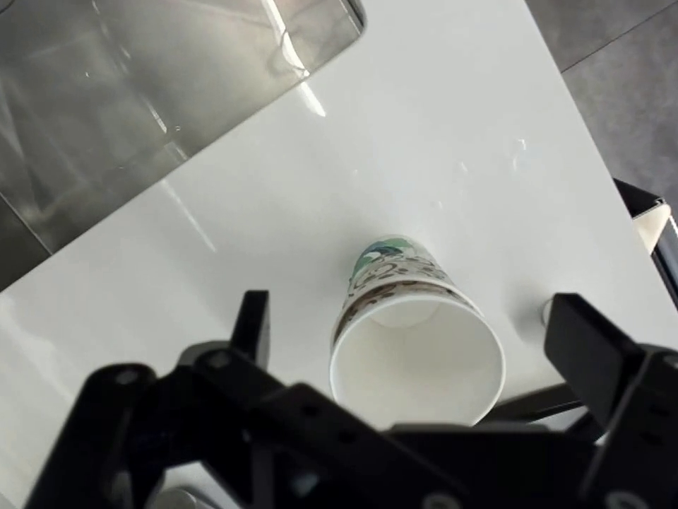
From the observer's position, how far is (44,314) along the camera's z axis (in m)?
0.414

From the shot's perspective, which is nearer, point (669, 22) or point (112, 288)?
point (112, 288)

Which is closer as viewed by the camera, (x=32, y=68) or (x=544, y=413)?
(x=544, y=413)

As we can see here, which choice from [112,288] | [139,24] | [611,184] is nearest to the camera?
[611,184]

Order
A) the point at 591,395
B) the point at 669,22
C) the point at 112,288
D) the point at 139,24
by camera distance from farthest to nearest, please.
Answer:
the point at 669,22 → the point at 139,24 → the point at 112,288 → the point at 591,395

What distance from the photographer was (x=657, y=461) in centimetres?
8.1

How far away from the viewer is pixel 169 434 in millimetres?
110

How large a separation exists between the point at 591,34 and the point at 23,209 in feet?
3.803

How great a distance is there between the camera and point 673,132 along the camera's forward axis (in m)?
1.223

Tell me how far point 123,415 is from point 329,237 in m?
0.299

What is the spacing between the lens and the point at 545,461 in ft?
0.294

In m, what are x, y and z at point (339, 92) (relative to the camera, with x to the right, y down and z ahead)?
(0.000, -0.110, 0.353)

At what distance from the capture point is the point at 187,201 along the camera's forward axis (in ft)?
1.249

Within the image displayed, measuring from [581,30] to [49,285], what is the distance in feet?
3.879

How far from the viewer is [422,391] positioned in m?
0.314

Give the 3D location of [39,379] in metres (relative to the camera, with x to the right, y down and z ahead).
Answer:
(-0.260, 0.108, 0.434)

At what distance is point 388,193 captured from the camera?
0.375 metres

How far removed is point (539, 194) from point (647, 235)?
12.0 cm

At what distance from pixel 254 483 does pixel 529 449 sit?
0.166 ft

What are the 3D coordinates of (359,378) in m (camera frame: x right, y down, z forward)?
(0.013, 0.082, 0.343)

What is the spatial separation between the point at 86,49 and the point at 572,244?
19.08 inches

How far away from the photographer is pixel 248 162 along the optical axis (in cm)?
37.0

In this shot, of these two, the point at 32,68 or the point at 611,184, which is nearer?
the point at 611,184
